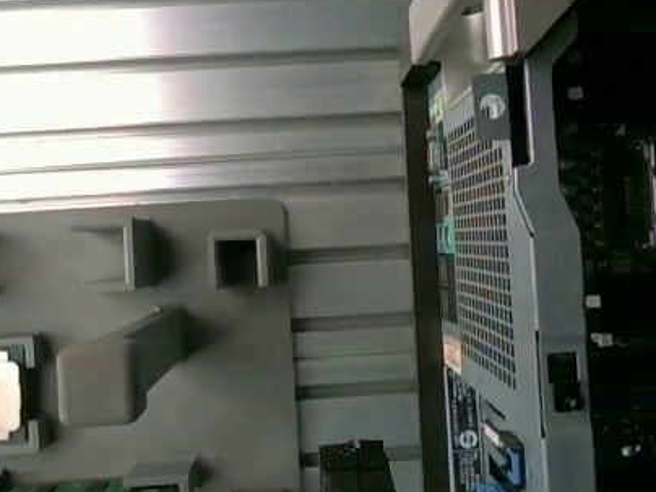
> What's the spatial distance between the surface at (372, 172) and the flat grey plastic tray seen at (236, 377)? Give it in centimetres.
About 14.4 centimetres
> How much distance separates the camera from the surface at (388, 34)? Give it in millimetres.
About 383 millimetres
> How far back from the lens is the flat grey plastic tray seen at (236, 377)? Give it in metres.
About 0.376 metres
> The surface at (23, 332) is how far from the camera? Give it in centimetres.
About 37.0 centimetres
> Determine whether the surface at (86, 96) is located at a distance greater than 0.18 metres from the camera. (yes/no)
Yes
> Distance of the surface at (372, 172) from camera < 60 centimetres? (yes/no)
Yes
